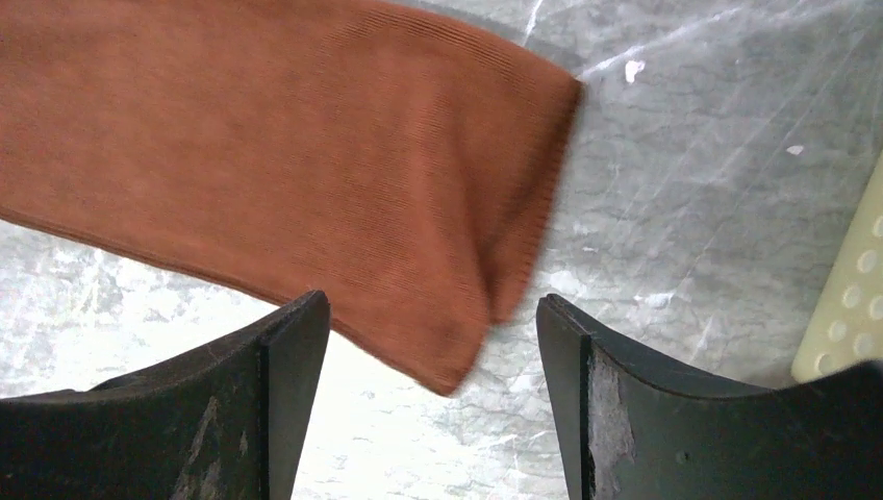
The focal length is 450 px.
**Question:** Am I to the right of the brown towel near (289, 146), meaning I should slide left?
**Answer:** yes

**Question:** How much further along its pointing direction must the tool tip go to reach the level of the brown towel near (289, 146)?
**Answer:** ~4.0 in

